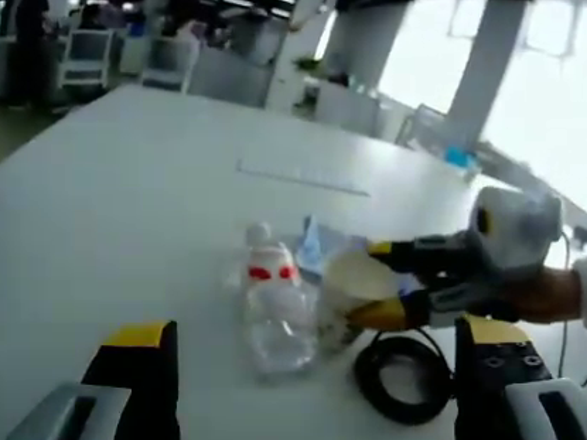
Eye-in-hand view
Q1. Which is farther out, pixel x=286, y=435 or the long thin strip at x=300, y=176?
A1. long thin strip at x=300, y=176

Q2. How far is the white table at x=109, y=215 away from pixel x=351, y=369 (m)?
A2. 0.334

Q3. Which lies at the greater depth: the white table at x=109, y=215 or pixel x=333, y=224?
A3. pixel x=333, y=224

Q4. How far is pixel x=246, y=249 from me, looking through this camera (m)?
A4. 0.374

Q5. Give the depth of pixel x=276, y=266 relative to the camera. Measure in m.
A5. 0.275

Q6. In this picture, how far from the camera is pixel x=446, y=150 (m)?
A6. 1.840

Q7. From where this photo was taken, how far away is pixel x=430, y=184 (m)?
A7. 0.903

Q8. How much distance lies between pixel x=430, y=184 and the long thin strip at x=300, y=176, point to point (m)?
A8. 0.510

